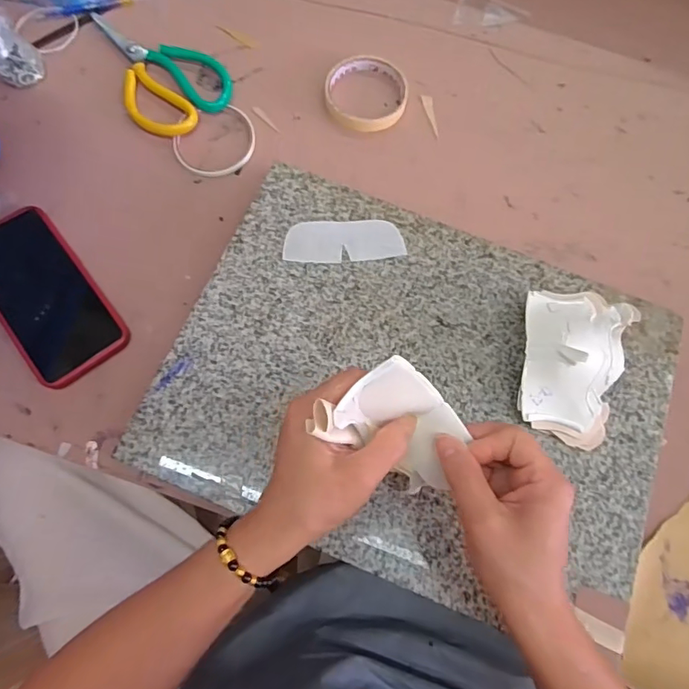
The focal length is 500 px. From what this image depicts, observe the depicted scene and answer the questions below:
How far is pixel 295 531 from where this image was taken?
286 mm

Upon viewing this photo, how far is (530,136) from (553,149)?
0.028m

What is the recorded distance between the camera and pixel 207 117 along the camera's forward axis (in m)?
0.506

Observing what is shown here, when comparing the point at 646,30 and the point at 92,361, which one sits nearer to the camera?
the point at 92,361

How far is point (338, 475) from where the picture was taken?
280mm

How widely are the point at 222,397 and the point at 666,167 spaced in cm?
50.3

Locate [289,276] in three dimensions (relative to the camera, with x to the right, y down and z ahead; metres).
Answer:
(-0.048, -0.059, 0.433)

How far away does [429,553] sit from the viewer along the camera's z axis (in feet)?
1.206

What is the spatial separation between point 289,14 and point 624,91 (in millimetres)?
378

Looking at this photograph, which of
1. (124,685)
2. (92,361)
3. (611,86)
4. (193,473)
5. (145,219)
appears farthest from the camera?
(611,86)

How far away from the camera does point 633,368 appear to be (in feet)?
1.386

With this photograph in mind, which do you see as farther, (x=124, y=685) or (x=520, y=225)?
(x=520, y=225)

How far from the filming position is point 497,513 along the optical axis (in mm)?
275

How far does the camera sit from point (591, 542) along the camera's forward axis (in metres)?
0.376

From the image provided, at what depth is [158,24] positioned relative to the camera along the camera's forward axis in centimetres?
54.1

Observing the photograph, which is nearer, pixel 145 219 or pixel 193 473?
pixel 193 473

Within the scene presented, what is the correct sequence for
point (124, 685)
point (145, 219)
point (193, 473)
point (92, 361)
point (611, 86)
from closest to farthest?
point (124, 685), point (193, 473), point (92, 361), point (145, 219), point (611, 86)

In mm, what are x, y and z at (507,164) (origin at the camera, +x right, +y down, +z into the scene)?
(168, -186, 513)

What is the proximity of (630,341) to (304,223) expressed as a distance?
0.999 feet

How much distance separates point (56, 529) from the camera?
46.1 cm

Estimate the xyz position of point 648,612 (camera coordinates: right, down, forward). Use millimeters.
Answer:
(236, 208, 386)

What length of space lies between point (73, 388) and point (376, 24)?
49.7 cm

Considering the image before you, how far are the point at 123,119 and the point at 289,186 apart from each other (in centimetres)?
19.2
